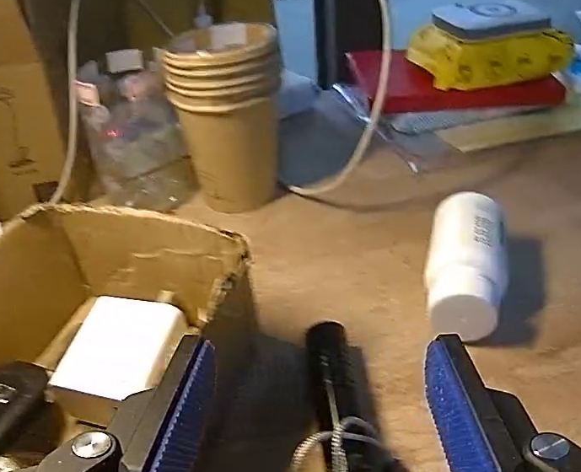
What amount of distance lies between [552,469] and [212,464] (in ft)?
0.553

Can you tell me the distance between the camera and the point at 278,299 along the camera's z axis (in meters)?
0.285

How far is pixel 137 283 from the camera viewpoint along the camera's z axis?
0.265m

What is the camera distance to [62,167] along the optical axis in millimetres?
346

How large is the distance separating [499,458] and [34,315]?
24.5cm

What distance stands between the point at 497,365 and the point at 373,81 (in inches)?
10.70

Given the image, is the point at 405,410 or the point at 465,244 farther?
the point at 465,244

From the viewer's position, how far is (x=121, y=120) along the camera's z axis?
303 mm

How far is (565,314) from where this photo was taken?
9.88 inches

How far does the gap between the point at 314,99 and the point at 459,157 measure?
15.9 cm

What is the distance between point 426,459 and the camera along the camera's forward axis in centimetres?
20.0

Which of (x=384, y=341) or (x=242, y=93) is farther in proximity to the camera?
(x=242, y=93)

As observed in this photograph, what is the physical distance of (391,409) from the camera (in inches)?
8.76

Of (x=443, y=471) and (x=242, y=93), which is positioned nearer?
(x=443, y=471)

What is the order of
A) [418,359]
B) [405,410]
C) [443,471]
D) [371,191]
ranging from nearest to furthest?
[443,471] < [405,410] < [418,359] < [371,191]

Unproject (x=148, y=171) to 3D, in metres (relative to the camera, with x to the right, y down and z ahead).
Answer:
(-0.094, -0.042, 0.333)

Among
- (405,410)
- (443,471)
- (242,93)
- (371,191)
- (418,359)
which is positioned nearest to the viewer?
(443,471)

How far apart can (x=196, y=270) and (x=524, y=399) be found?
0.165 meters

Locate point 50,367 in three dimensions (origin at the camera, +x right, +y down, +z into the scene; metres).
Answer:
(-0.126, 0.070, 0.247)

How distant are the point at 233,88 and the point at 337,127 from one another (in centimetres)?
16.6

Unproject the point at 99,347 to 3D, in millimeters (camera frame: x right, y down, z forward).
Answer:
(-85, 50, 219)

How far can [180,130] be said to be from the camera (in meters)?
0.333

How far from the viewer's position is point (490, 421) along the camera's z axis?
0.273ft
